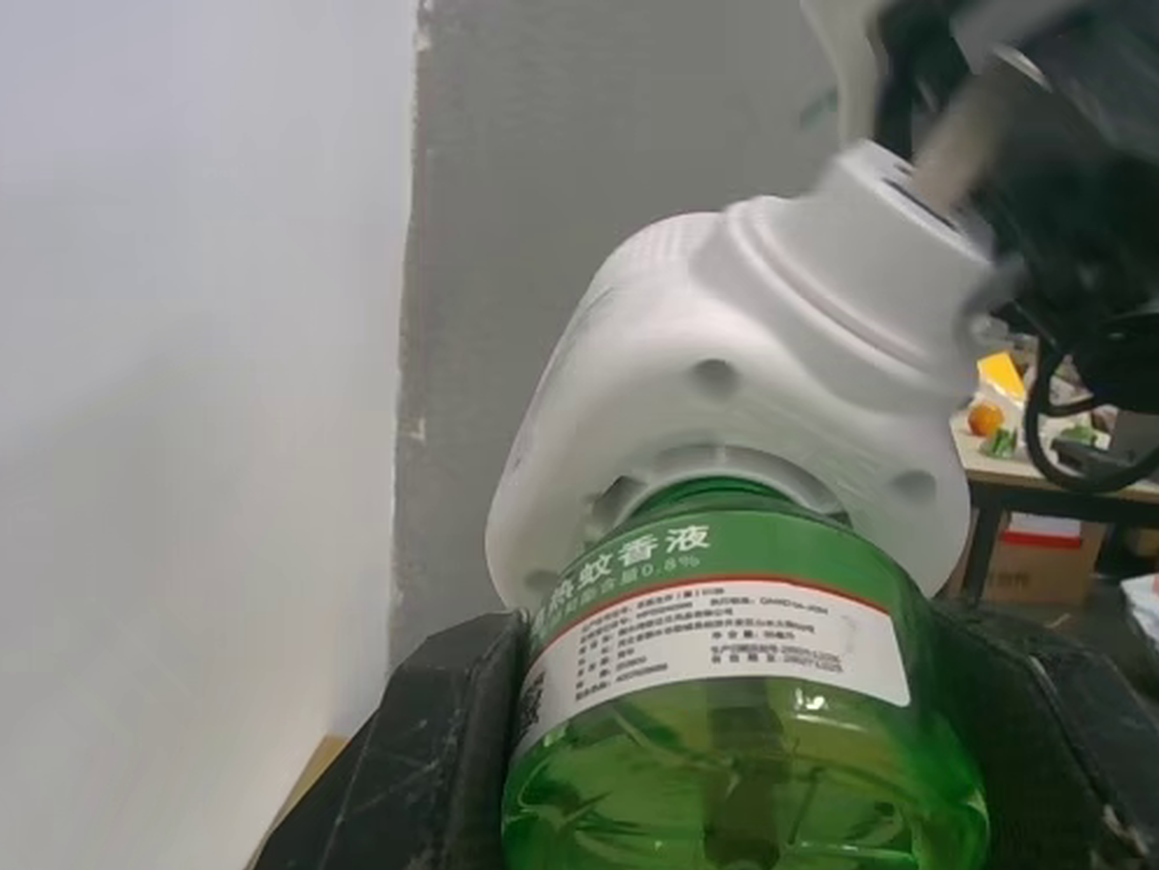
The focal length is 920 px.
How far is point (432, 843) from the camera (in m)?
0.06
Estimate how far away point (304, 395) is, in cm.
44.2
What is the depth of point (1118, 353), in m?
0.30
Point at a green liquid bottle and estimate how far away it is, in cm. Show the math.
Location: (733, 747)
Edge pixels: (521, 698), (979, 772)
Apparent size = √((979 - 521)² + (772 - 698)²) = 464 px
True size ≈ 3.8 cm
Depth = focal length · true size / apparent size = 920 · 3.8 / 464 = 7.5 cm
